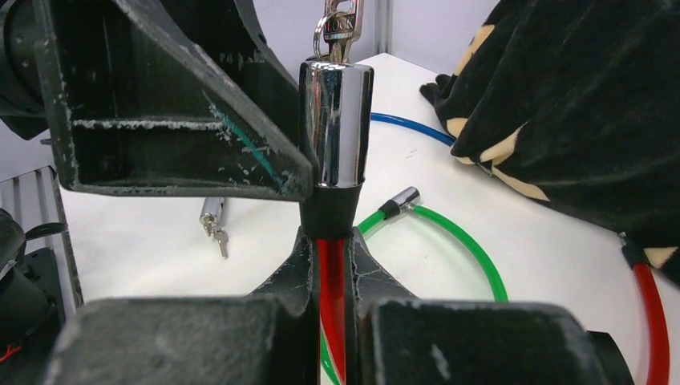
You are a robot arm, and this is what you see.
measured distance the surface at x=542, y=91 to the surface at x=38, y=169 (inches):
29.0
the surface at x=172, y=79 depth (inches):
4.7
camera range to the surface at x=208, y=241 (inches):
16.6
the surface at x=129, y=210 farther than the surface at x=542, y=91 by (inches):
3.6
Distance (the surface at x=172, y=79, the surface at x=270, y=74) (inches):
1.8
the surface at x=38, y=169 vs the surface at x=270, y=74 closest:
surface at x=270, y=74
